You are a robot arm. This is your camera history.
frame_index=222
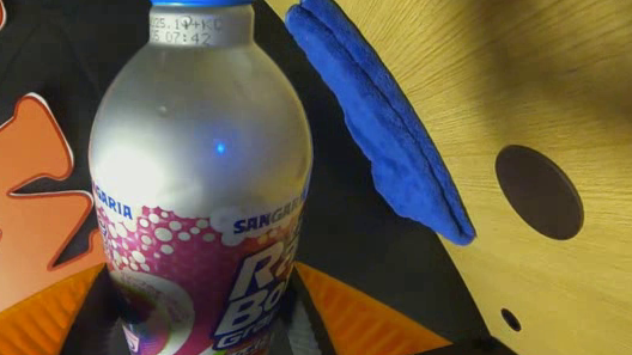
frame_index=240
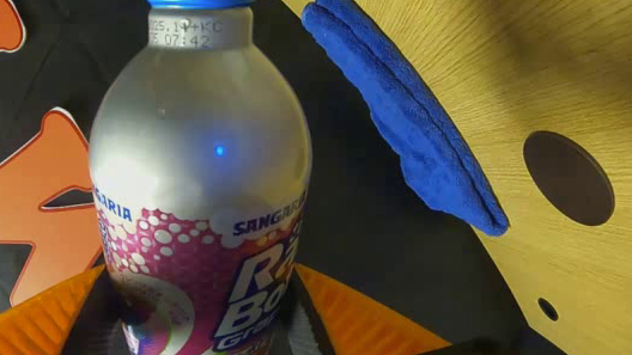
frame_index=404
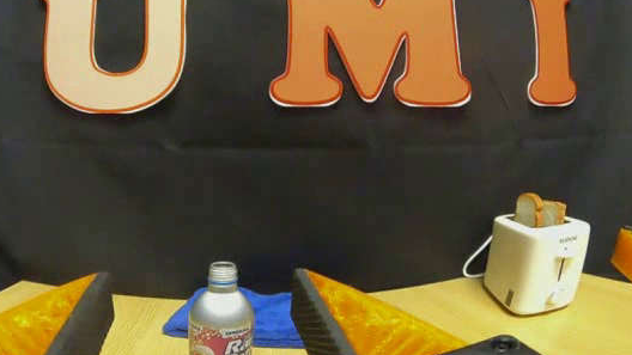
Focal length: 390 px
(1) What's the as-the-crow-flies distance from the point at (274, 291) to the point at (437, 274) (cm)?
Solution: 33.6
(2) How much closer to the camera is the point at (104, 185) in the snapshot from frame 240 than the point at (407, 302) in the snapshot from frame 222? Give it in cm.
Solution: 43.3
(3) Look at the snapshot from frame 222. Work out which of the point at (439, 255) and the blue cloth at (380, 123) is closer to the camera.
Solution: blue cloth at (380, 123)
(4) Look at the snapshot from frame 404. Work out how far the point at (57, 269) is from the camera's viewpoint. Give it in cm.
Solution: 59.3
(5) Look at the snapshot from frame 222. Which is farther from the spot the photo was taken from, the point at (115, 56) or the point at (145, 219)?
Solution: point at (115, 56)
